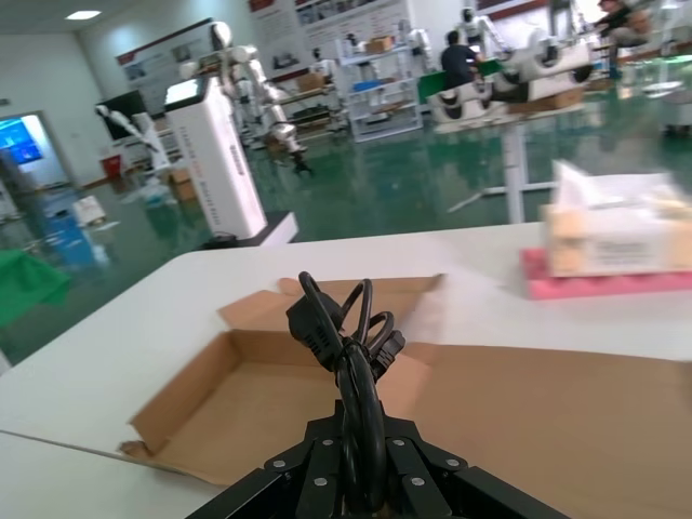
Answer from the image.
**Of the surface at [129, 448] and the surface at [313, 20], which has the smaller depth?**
surface at [129, 448]

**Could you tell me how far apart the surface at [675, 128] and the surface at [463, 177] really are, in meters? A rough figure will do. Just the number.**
1.4

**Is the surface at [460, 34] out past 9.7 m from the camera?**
no

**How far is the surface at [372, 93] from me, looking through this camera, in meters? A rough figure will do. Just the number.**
5.6

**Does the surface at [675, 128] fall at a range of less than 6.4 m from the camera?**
yes

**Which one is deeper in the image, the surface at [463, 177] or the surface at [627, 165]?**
surface at [463, 177]

